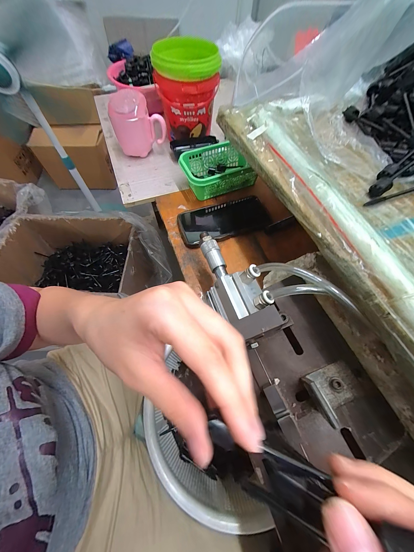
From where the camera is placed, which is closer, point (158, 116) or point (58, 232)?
point (158, 116)

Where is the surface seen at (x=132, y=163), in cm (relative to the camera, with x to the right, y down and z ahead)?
(-17.3, -26.1, 45.8)

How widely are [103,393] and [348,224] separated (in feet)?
1.428

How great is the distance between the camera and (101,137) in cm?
112.6

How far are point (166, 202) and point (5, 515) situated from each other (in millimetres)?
419

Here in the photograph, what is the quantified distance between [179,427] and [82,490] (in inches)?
11.15

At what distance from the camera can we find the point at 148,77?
0.480m

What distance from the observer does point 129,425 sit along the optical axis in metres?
0.367

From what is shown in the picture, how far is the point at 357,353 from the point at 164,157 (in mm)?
520

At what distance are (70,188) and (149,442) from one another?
1656 millimetres

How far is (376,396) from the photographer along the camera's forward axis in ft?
0.646

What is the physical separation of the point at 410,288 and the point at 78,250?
94.0 centimetres

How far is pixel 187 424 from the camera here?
10.1 centimetres

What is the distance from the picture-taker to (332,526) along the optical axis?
0.259 ft

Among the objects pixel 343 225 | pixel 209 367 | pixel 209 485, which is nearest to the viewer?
pixel 209 367

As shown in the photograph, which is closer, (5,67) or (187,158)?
(187,158)

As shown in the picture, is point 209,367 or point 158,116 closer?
point 209,367

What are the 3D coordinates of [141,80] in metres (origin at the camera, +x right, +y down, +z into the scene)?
(-0.162, -0.484, 0.489)

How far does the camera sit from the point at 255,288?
0.218 metres

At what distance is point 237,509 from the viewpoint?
1.107 feet

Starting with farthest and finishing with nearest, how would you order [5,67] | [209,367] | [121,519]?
[5,67] → [121,519] → [209,367]

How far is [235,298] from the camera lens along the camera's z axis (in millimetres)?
206

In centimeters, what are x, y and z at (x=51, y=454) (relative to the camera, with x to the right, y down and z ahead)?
(-14.8, 17.0, 18.9)
